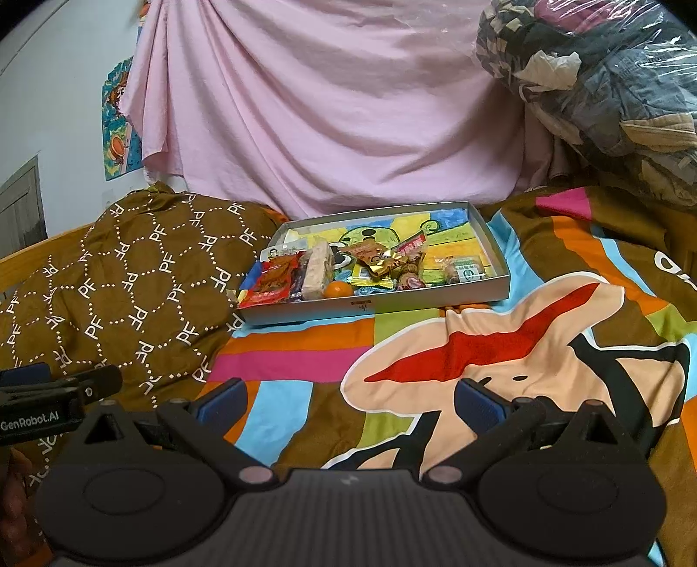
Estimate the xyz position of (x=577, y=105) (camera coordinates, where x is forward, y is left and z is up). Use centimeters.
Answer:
(31.7, -33.2, 28.9)

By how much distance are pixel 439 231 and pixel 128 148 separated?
0.856 m

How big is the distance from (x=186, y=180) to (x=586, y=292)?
2.415 feet

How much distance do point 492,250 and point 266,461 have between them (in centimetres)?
38.4

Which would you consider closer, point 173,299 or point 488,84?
point 173,299

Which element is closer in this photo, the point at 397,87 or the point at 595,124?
the point at 595,124

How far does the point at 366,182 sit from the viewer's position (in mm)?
588

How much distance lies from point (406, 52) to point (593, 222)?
0.483 m

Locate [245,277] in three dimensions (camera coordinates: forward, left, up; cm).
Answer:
(46.5, 15.7, 3.8)

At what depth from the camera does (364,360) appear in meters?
0.355

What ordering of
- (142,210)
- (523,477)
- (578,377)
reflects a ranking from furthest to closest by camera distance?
(142,210) → (578,377) → (523,477)

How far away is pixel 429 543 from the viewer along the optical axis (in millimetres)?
38

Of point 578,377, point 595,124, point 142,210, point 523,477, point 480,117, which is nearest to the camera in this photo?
point 523,477

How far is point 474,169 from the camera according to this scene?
57.0 centimetres

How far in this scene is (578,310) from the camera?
0.270m

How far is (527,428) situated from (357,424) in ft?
0.759

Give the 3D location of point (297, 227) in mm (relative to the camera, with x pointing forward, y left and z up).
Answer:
(594, 100, 143)

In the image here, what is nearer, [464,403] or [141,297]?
[464,403]

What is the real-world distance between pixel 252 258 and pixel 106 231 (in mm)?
279

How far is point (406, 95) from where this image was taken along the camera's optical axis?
1.821 feet

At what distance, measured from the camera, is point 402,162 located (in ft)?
1.896

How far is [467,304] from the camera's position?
1.222 ft

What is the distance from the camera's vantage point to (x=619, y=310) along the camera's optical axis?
0.234 meters
